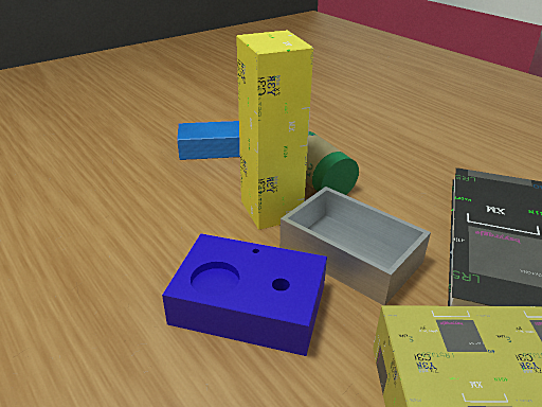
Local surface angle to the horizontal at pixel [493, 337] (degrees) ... 0 degrees
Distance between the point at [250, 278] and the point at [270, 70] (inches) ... 6 in
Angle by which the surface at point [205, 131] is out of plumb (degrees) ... 90 degrees
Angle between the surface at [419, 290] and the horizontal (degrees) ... 0 degrees
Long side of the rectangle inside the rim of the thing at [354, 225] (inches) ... 4 in
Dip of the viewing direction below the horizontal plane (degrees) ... 35 degrees
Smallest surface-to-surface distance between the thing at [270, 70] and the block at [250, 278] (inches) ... 2 in
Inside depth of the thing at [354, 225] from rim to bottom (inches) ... 1 in
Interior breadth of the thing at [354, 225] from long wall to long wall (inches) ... 2 in
